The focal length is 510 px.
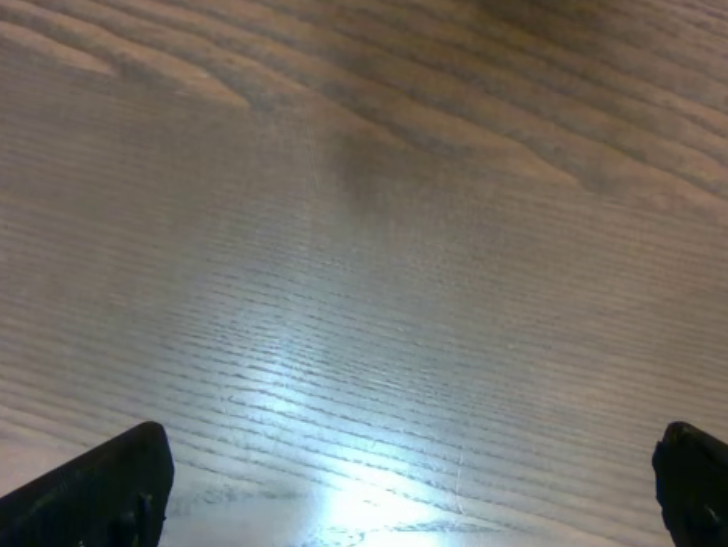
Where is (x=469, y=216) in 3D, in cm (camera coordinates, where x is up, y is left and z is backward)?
(2.7, -5.1, -23.9)

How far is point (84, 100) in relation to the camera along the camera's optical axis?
0.242 m

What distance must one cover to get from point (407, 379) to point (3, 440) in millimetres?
203

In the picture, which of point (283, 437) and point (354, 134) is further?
point (283, 437)

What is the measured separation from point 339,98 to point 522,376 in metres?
0.162

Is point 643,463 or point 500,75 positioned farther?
point 643,463

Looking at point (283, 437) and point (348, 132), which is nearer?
point (348, 132)

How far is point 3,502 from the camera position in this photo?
0.069m

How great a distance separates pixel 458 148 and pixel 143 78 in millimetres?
148

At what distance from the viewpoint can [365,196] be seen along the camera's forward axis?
241 millimetres

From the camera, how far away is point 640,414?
0.812ft

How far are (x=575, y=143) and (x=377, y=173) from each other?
3.75 inches

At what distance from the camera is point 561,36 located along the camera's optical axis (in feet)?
0.744

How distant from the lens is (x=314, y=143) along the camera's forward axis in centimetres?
23.9

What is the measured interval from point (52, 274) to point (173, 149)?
84 mm

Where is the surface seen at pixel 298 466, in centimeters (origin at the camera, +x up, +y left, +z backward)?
(-9.8, 3.3, -26.0)

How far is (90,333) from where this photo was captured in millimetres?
256

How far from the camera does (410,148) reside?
237 millimetres

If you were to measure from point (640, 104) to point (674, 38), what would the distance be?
34mm

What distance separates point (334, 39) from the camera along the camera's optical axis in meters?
0.233

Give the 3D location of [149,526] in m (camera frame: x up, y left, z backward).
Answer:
(-0.045, 0.038, -0.092)
